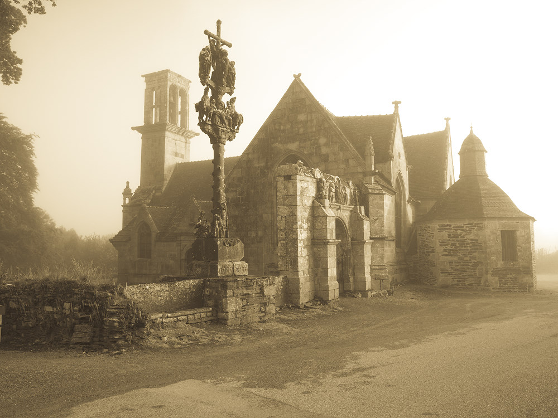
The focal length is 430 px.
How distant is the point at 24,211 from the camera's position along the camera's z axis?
26.2 m

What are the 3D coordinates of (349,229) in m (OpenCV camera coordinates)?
(2.28, 0.68, 14.01)

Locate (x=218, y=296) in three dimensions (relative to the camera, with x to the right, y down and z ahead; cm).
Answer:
(-116, 168, 829)

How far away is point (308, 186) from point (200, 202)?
11.2 metres

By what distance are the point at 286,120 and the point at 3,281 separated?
475 inches

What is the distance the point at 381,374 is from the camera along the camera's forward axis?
5.69 m

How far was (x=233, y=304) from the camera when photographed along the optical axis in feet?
27.3

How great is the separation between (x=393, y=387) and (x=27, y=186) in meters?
28.0

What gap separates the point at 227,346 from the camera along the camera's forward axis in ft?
23.7

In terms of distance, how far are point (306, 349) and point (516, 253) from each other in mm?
13881

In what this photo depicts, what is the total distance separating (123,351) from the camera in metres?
6.38

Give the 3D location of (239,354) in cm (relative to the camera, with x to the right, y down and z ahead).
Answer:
(-62, 226, 673)

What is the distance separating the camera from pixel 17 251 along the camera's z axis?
24.4 meters

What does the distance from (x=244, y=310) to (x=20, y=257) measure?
69.8 ft

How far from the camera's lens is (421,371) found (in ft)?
19.1

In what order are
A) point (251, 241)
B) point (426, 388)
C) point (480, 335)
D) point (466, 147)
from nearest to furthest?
point (426, 388) → point (480, 335) → point (251, 241) → point (466, 147)

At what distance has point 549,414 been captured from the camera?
437 centimetres

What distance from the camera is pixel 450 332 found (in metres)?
8.80

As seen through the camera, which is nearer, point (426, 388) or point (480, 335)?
point (426, 388)

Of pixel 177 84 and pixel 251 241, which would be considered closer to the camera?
pixel 251 241

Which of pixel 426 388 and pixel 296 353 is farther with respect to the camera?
pixel 296 353

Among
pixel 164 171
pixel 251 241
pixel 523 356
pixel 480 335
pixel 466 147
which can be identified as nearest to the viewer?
pixel 523 356

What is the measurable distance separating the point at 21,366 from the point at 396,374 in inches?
190
